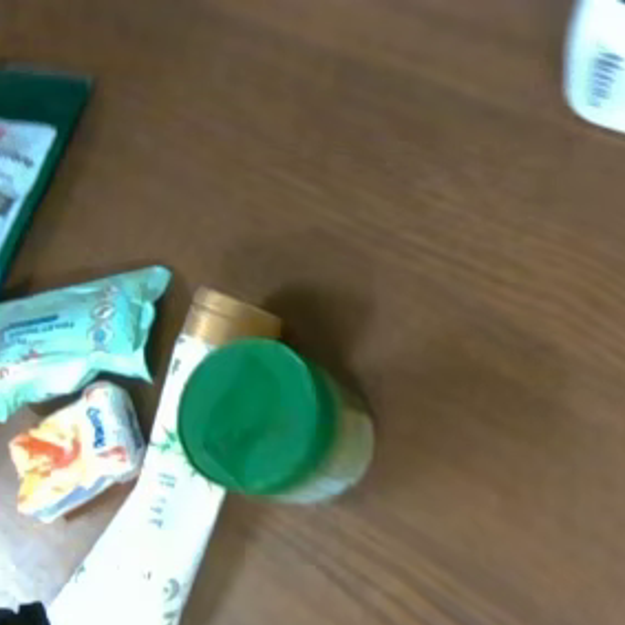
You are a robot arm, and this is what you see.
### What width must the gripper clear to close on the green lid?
7.0 centimetres

